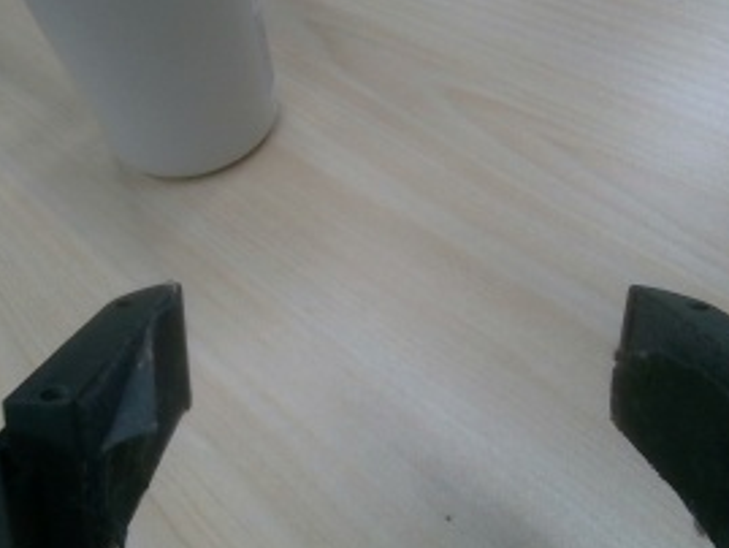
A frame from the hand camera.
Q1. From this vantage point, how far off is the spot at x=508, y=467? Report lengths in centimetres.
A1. That's 15.1 centimeters.

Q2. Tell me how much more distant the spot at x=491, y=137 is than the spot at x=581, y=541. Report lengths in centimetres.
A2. The spot at x=491, y=137 is farther by 8.4 centimeters.

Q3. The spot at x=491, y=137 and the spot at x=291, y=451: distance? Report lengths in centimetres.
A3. About 13.7 centimeters, straight-line.

